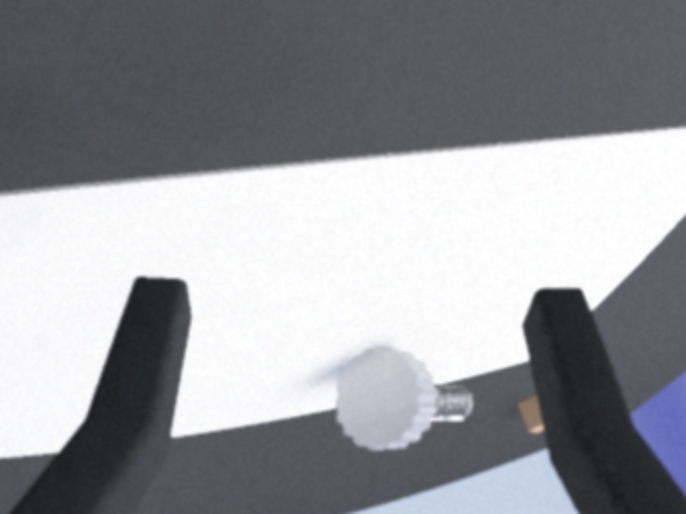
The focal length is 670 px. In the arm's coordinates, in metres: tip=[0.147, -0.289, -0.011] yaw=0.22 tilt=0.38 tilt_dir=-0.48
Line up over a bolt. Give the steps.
Bolt: pixel (395, 398)
Going straight down, the gripper lands at: (275, 65)
Offset right in the image ≈ 0.044 m
Offset up in the image ≈ -0.183 m
Image right, in the arm's axes = (cos(yaw), sin(yaw)) = (cos(0.22), sin(0.22)) = (0.976, 0.218)
Image up, in the arm's axes = (-sin(yaw), cos(yaw)) = (-0.218, 0.976)
Move = offset right · image right + offset up · image up = 0.044 · (0.976, 0.218) + (-0.183) · (-0.218, 0.976) = (0.083, -0.169) m
New position = tip + move = (0.147, -0.289) + (0.083, -0.169) = (0.230, -0.458) m
Length of the move = √(0.083² + (-0.169)²) = 0.188 m
Lined up already (within 0.02 m)? 0.188 ≥ 0.02, so no
